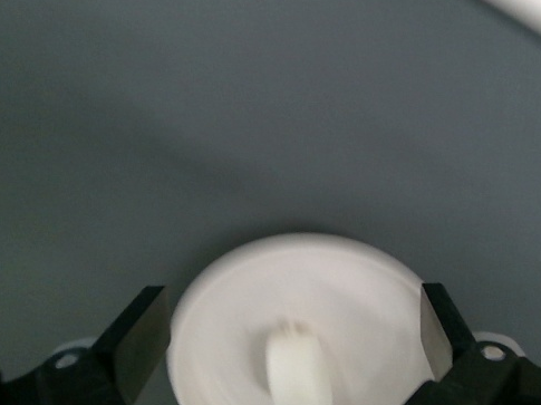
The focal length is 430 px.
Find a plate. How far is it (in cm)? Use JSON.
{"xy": [343, 285], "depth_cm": 31.0}
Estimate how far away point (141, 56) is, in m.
0.28
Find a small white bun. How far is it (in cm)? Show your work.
Pixel: (298, 374)
Edges: (266, 372), (327, 365)
Size in the image = √((327 − 266)² + (372 − 365)²) = 61 px
Real size ≈ 4.6 cm
Distance from the camera = focal length × real size ÷ size in the image = 430 × 4.6 ÷ 61 = 32.4 cm
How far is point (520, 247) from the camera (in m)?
0.30
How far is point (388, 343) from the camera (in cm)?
32.0
